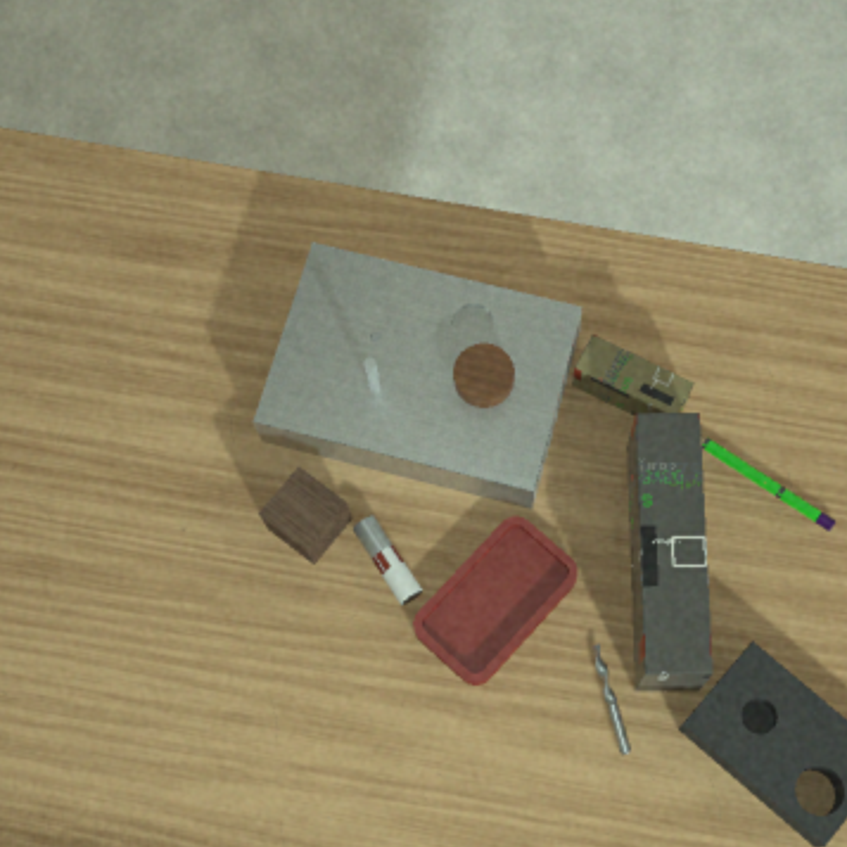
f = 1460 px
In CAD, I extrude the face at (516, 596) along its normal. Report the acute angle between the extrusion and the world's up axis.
Approximately 0 deg
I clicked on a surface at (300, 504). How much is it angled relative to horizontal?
Approximately 0 deg
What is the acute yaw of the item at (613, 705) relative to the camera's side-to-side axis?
Approximately 76 deg
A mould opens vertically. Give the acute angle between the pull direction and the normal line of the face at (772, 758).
Approximately 0 deg
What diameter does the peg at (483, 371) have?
Approximately 4.3 centimeters
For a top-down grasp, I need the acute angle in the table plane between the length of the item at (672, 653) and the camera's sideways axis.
Approximately 89 deg
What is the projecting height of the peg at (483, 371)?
Approximately 1.5 centimeters
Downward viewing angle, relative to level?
Approximately 71 deg
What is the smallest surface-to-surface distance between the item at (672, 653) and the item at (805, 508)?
Approximately 0.6 centimeters
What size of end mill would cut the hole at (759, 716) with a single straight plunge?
Approximately 2.4 centimeters
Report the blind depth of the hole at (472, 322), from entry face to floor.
Approximately 0.6 centimeters
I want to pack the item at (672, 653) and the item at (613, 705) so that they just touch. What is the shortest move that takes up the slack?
Approximately 1.4 centimeters
